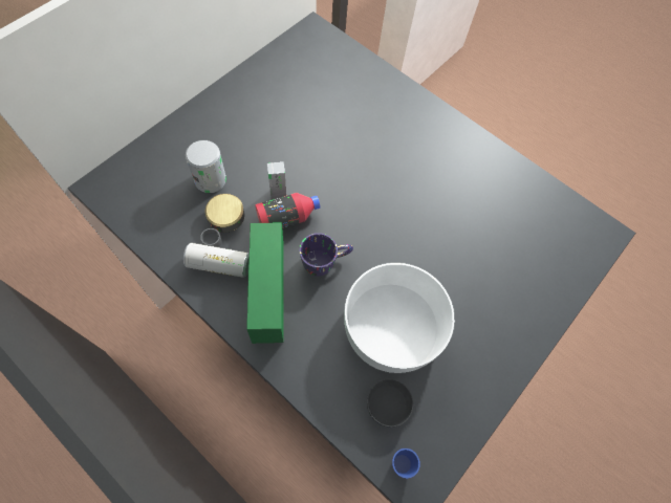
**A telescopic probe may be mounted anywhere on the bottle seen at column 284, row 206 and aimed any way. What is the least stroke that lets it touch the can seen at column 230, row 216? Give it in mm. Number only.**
27

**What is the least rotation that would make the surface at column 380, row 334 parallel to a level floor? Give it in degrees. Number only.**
0

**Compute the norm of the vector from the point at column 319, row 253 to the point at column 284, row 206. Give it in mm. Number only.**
129

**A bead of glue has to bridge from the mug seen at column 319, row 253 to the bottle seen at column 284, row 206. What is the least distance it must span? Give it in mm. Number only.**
57

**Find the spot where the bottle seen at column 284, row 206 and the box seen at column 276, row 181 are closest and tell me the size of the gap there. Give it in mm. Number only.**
16

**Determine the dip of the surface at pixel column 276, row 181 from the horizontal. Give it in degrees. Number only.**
90

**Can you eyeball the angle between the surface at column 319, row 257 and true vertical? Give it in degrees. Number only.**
89

